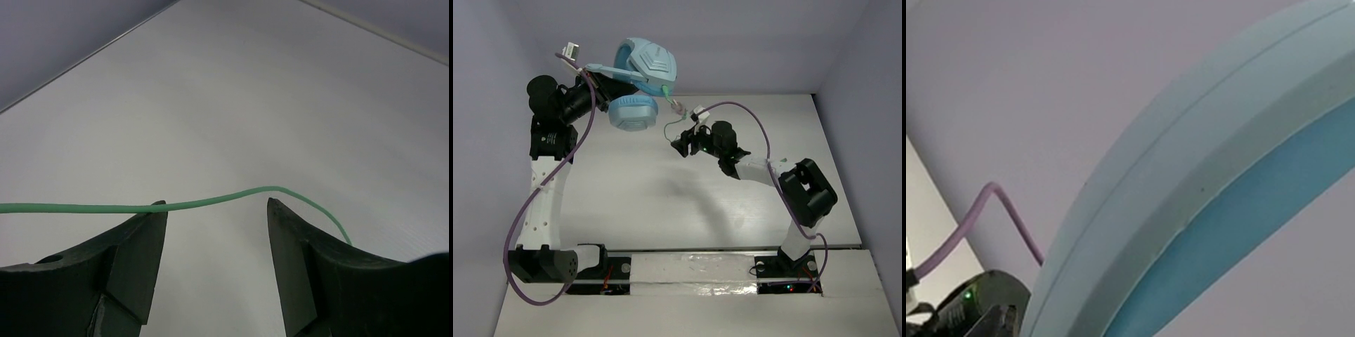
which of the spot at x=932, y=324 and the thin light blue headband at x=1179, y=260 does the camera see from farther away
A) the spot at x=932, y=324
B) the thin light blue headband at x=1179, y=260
A)
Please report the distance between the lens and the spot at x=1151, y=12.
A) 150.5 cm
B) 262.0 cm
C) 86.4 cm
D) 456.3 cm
C)
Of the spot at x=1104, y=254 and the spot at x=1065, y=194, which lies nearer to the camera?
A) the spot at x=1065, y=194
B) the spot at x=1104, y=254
B)
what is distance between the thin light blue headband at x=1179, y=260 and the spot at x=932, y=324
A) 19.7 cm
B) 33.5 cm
B)
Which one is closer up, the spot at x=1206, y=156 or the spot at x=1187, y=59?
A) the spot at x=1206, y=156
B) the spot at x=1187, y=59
A)
